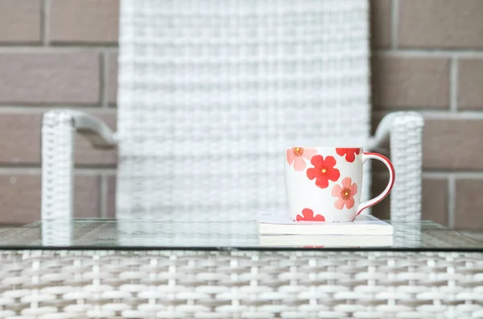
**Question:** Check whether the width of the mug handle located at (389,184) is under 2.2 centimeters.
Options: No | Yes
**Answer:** No

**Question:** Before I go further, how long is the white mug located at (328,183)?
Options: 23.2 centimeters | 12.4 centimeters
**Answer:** 12.4 centimeters

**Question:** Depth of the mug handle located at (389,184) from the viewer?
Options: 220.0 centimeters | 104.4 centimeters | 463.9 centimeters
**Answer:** 104.4 centimeters

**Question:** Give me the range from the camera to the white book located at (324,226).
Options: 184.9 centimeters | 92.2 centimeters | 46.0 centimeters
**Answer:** 92.2 centimeters

